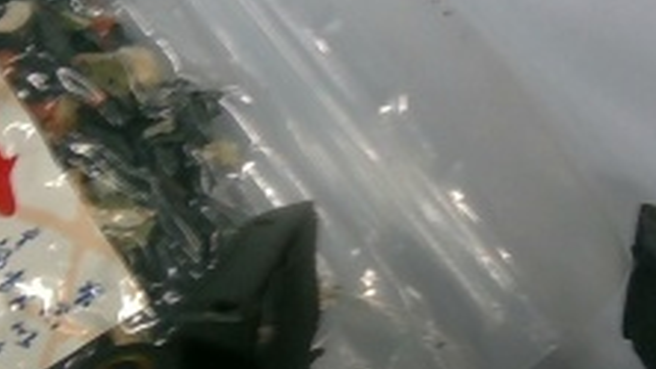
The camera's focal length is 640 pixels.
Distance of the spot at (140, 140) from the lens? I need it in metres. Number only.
0.128
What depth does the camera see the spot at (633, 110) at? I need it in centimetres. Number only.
12.6
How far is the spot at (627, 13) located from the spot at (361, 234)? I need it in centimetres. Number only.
7.4
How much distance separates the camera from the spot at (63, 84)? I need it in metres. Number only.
0.129
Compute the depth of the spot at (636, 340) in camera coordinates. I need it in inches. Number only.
3.4
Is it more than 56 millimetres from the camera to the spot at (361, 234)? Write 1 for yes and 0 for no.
1
